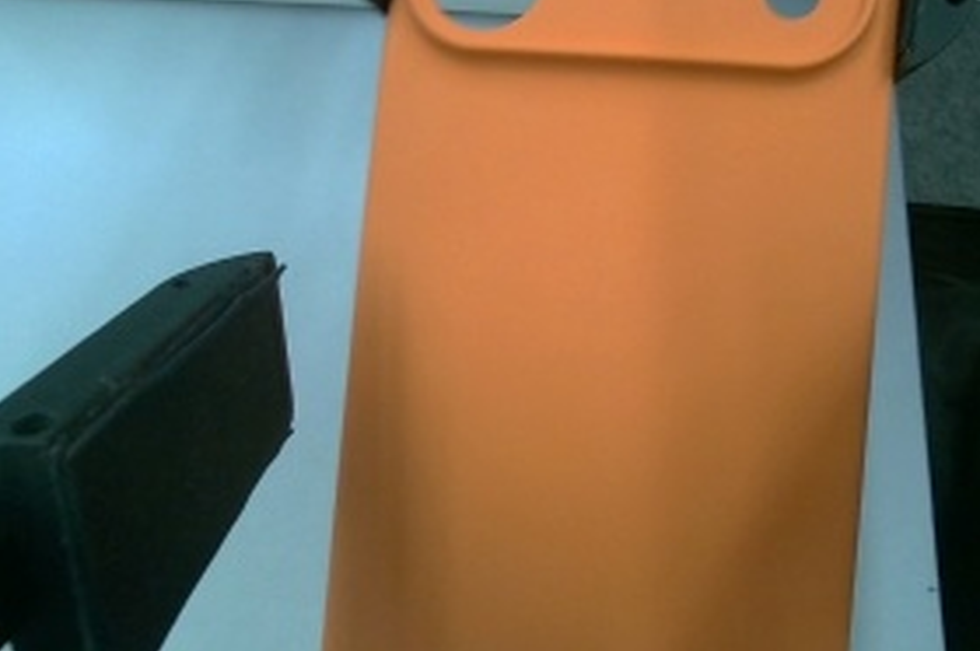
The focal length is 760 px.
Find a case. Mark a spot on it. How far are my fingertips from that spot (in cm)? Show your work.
Where the fingertips would meet: pixel (632, 285), depth ≈ 11.4 cm
Case: pixel (631, 302), depth ≈ 10.1 cm
Forward = object depth - fingertip depth = 10.1 - 11.4 = -1.3 cm
Right of the fingertips ≈ -0.1 cm
Down from the fingertips ≈ 0.2 cm
Straight-line distance = sqrt(forward^2 + right^2 + down^2) = sqrt((-1.3)^2 + (-0.1)^2 + 0.2^2) = 1.3 cm
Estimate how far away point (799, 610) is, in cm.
9.7
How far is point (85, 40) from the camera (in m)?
0.288
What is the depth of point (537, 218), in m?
0.103
